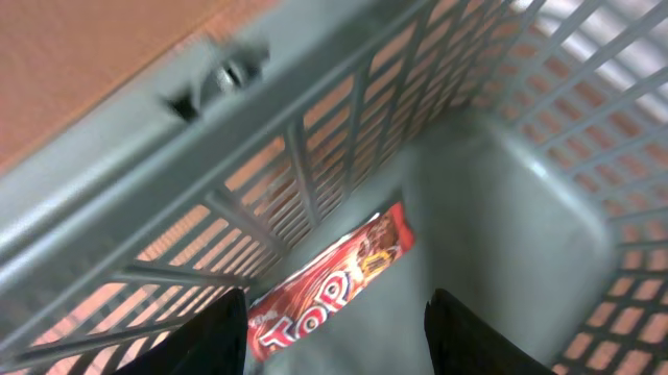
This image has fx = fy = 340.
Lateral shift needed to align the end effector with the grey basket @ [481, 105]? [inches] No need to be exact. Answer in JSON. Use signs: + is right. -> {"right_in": 6}
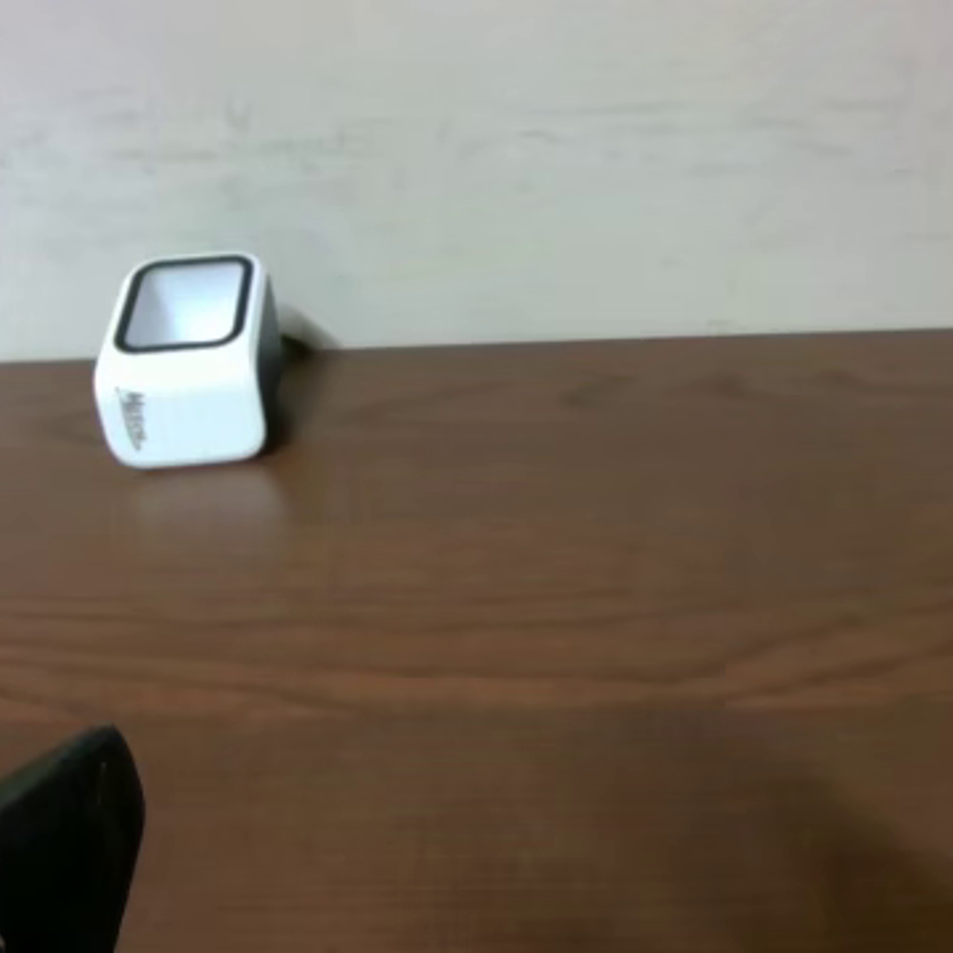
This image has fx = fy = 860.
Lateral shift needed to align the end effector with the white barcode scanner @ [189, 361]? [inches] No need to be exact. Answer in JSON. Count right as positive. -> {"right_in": -8}
